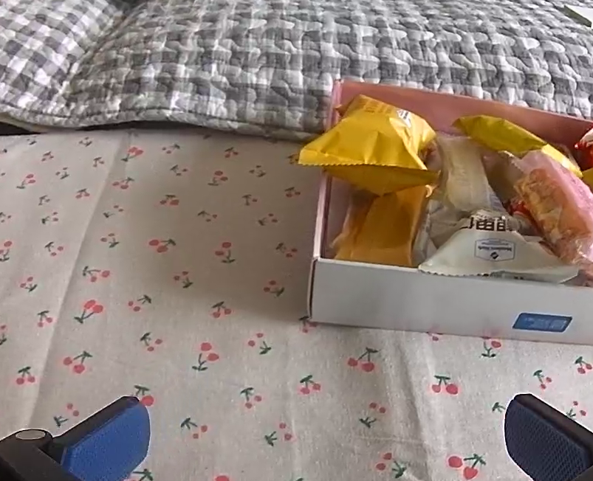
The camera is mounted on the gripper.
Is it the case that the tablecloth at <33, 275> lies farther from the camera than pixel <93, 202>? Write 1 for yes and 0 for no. 0
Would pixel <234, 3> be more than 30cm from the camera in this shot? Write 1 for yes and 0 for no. 1
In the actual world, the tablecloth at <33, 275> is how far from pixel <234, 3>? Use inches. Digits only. 13.5
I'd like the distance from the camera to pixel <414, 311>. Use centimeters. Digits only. 27.9
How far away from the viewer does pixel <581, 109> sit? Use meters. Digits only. 0.423
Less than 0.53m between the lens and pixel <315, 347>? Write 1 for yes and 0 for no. 1
